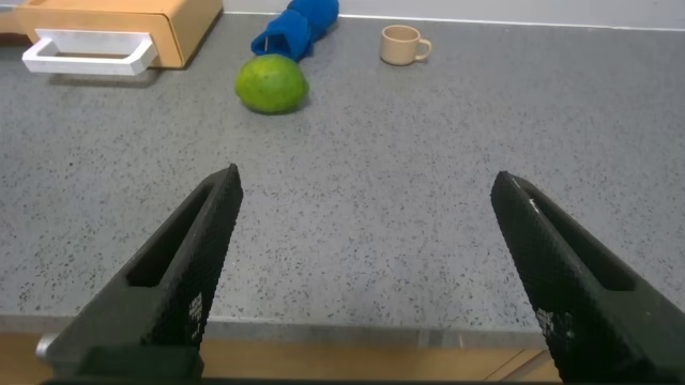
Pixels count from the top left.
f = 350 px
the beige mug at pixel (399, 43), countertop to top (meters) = 0.043
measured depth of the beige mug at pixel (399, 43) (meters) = 0.481
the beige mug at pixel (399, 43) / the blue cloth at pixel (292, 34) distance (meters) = 0.148
